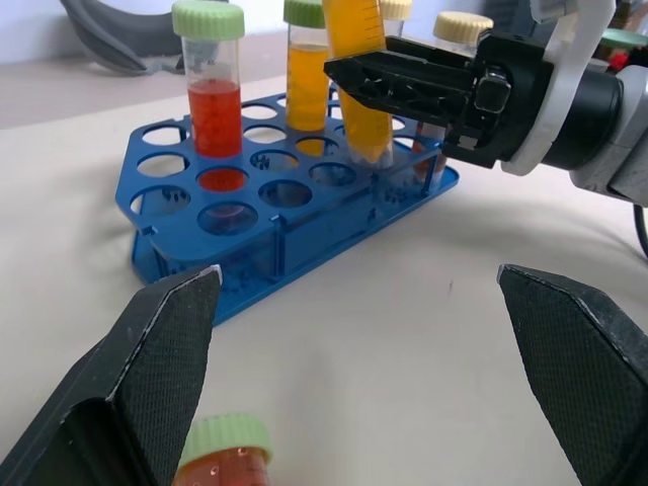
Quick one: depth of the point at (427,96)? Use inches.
6.9 in.
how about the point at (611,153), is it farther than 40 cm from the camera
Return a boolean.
False
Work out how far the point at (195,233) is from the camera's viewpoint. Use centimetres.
17.8 cm.
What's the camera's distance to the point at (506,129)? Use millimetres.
182 mm.
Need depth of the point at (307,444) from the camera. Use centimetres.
15.2 cm.
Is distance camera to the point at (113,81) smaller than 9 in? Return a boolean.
False
